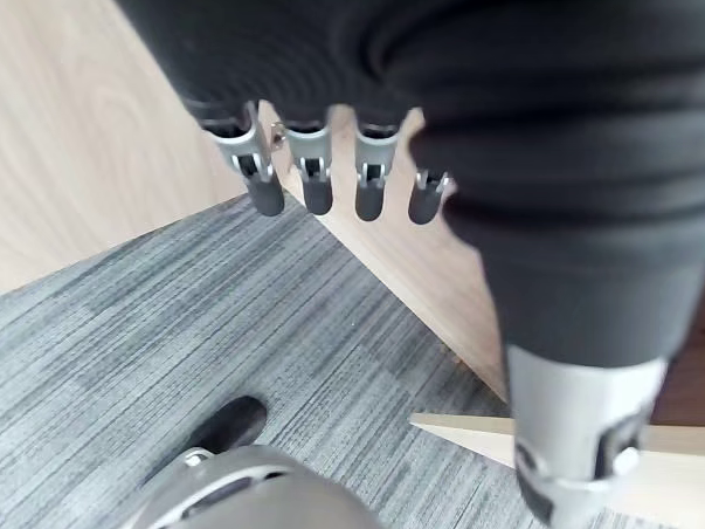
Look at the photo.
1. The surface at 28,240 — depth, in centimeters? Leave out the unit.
39.0
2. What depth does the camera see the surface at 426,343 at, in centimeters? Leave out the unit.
64.6
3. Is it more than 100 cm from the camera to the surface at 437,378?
No
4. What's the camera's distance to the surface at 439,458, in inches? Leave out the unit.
23.0
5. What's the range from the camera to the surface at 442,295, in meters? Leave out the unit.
0.629
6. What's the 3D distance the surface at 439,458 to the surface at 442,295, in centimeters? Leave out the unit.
27.9
